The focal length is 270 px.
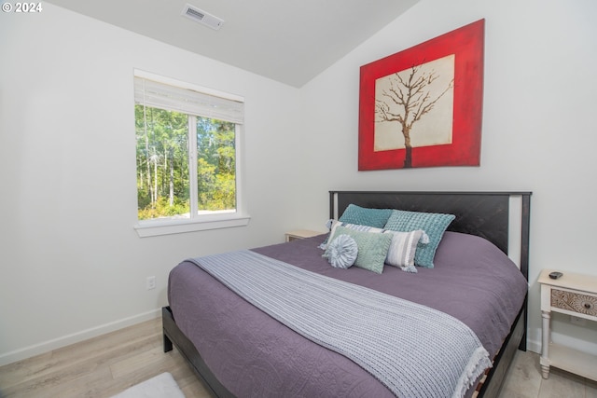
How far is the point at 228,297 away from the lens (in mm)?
1319

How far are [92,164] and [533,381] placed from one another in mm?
3367

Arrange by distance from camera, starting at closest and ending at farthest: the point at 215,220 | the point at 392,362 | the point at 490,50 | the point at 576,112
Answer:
the point at 392,362, the point at 576,112, the point at 490,50, the point at 215,220

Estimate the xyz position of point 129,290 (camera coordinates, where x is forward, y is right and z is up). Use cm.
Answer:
(228, -145, -78)

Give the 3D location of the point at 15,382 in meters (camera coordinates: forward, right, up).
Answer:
(1.62, -1.72, -1.12)

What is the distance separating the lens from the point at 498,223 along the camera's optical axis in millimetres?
1979

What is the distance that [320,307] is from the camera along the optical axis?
1.17 metres

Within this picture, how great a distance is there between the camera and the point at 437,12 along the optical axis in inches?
90.2

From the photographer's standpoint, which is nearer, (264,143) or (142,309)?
(142,309)

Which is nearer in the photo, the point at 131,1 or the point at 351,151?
the point at 131,1

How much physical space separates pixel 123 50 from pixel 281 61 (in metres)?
1.46

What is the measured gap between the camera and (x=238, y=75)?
2.91 meters

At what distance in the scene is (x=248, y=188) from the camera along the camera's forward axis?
3.06 m

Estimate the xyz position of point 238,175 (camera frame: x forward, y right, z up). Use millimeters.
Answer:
(3102, -700, 271)

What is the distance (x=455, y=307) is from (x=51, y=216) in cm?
261

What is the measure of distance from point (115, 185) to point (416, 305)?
2325 millimetres

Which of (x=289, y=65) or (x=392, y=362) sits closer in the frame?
(x=392, y=362)

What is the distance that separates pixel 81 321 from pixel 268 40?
287cm

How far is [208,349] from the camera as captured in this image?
4.04 feet

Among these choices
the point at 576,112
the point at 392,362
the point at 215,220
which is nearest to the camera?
the point at 392,362

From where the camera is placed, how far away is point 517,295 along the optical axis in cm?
164

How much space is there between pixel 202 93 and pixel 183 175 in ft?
2.78

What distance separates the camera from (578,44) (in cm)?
170
